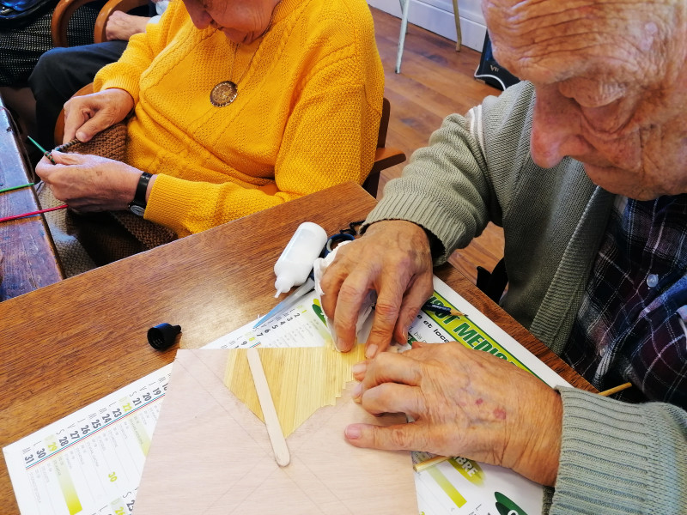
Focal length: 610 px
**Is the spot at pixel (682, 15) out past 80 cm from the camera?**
No

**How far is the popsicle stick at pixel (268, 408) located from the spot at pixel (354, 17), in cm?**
About 58.8 cm

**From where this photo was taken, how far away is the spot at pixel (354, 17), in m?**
About 0.863 m

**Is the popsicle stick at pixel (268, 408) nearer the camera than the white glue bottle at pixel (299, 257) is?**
Yes

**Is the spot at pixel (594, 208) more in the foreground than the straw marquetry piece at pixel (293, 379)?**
No

